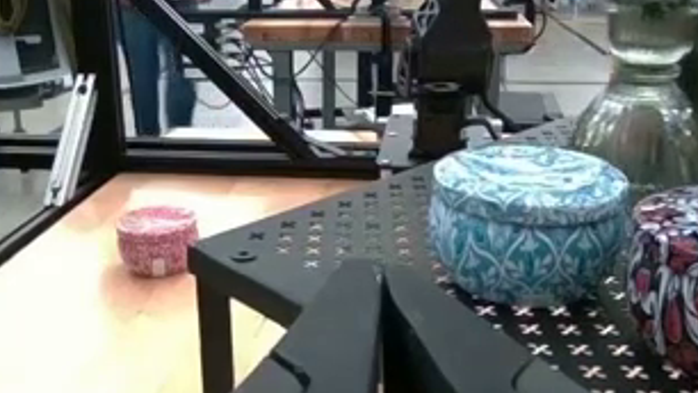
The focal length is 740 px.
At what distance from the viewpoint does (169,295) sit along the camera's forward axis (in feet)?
1.739

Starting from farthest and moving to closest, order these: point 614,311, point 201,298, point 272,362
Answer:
point 201,298 > point 614,311 > point 272,362

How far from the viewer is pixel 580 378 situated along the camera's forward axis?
18.8 cm

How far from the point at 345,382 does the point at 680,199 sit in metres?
0.163

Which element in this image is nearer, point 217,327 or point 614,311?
point 614,311

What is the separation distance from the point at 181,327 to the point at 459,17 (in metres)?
0.380

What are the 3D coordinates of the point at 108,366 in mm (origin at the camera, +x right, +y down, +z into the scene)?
(-148, 104, 445)

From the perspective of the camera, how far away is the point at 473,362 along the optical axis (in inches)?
2.92

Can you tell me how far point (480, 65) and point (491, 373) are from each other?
0.656m

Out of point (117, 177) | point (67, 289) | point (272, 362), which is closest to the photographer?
point (272, 362)

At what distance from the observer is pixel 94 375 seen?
43.4 centimetres

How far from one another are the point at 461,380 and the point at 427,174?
0.863 ft

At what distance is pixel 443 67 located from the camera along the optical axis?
0.703 m

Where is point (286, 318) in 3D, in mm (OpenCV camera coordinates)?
(-21, 40, 243)

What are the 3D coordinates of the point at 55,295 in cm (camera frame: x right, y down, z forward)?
(-21.5, 7.3, 52.9)

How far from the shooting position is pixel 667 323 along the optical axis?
18.8cm

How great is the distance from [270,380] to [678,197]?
17.0 cm

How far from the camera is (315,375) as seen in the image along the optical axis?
0.070 metres

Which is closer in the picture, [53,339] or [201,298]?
[201,298]

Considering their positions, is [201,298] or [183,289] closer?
[201,298]

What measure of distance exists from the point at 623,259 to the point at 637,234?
0.127 ft

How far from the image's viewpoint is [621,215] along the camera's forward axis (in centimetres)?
22.2

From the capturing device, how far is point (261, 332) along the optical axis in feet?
1.523
